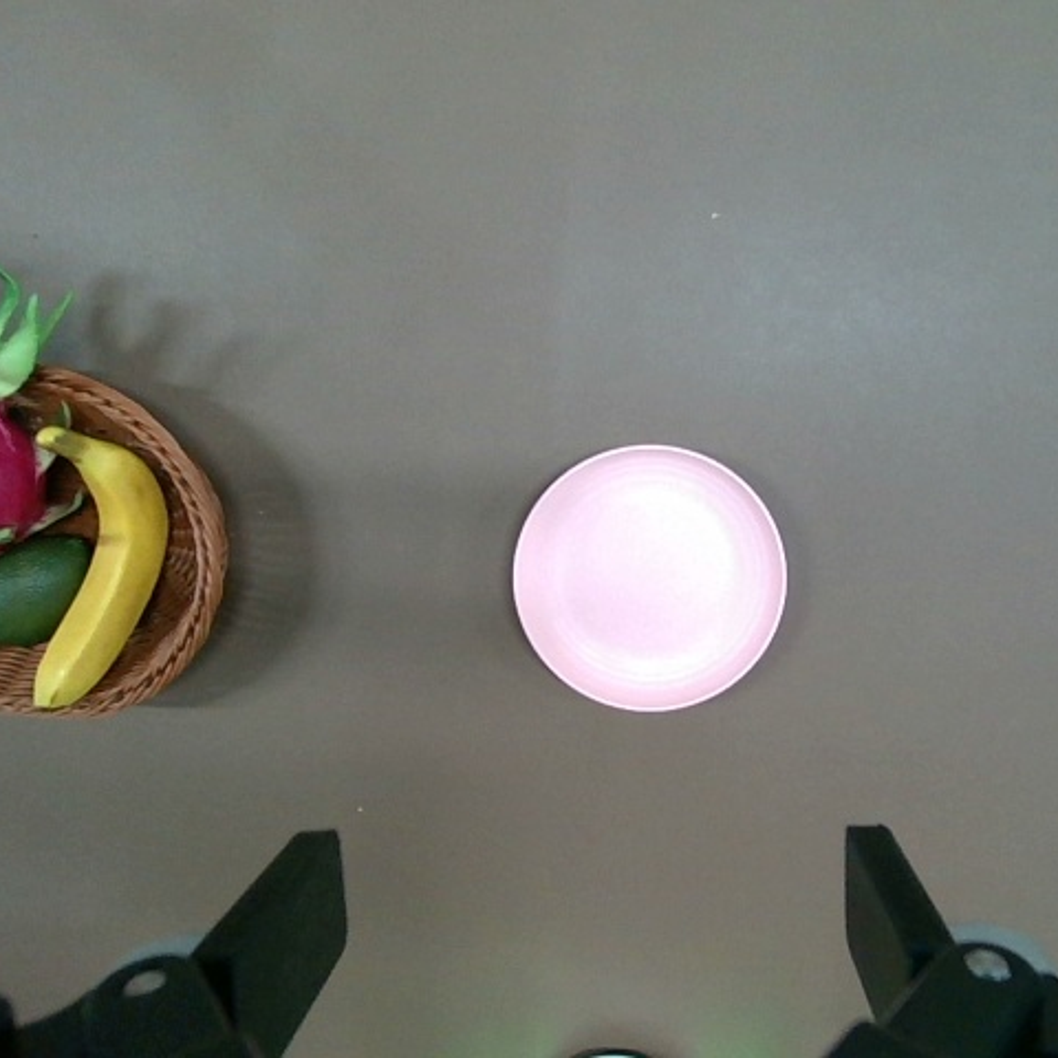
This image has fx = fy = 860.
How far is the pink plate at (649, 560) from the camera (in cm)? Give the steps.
Actual span ~ 19.6 cm
Opposite edges: (514, 578), (785, 578)
Span in pixels = 785 - 514 = 271 px
Distance from the camera = focal length * actual span / span in pixels = 860 * 19.6 / 271 = 62.2 cm
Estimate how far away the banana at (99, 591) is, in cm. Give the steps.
Actual span ~ 16.5 cm
Opposite edges: (99, 678), (101, 442)
Span in pixels = sqrt((101 - 99)**2 + (678 - 442)**2) = 236 px
Distance from the camera = focal length * actual span / span in pixels = 860 * 16.5 / 236 = 60.1 cm
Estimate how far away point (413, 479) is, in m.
0.63
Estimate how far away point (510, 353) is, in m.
0.61
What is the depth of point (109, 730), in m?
0.67
